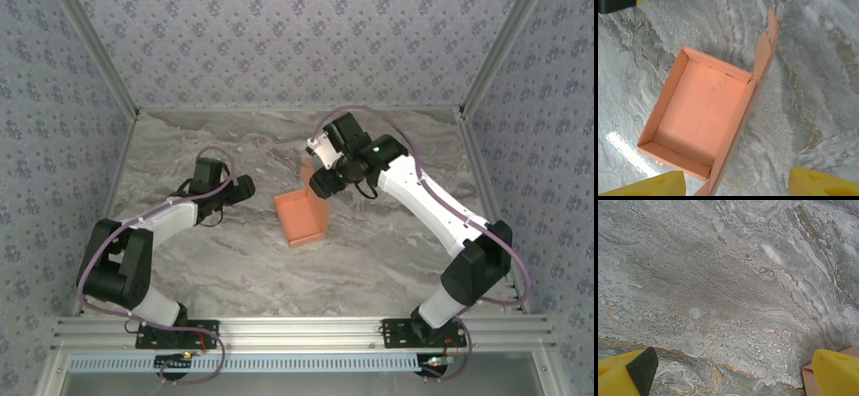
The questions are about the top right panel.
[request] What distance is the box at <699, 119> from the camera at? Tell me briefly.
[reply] Roughly 29.7cm from the viewpoint.
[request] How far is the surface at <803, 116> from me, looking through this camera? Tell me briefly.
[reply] Close to 29.4cm.
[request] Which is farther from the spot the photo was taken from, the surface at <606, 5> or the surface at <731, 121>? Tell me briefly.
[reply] It's the surface at <731, 121>.
